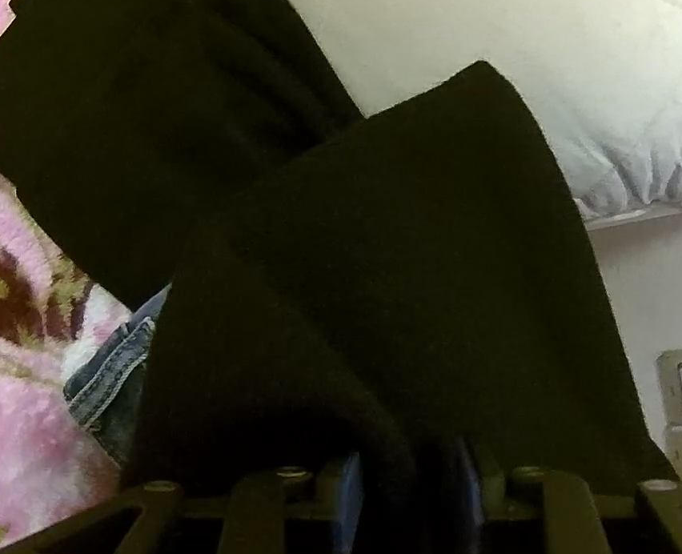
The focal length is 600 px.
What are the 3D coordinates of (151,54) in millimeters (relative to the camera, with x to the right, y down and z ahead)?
(-84, -97, 241)

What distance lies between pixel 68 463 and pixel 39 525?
0.028 m

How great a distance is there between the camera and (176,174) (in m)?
0.246

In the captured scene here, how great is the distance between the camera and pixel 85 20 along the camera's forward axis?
0.734ft

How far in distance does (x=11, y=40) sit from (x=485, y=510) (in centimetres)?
23.9

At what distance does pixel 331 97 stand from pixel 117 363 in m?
0.161

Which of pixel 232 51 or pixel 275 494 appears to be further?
pixel 232 51

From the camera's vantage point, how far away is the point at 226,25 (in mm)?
267

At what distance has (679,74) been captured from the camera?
0.246 meters

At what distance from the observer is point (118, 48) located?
231 millimetres

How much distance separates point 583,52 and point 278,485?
0.242 metres

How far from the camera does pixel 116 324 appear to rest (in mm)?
233

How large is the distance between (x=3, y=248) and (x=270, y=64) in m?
0.150

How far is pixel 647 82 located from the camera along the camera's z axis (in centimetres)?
25.0

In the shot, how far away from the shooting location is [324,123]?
0.288 metres

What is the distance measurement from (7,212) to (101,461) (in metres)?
0.103

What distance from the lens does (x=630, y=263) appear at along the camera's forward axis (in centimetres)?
53.6

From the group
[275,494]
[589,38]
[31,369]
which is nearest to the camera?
[275,494]

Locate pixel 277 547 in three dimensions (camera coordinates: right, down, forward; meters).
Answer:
(-0.009, 0.035, 0.074)

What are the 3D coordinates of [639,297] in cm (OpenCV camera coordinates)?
(29.7, 1.9, 54.8)

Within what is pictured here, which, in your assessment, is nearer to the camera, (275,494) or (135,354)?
(275,494)

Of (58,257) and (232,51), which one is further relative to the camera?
(232,51)

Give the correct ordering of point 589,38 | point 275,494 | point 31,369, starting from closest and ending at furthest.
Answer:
point 275,494
point 31,369
point 589,38
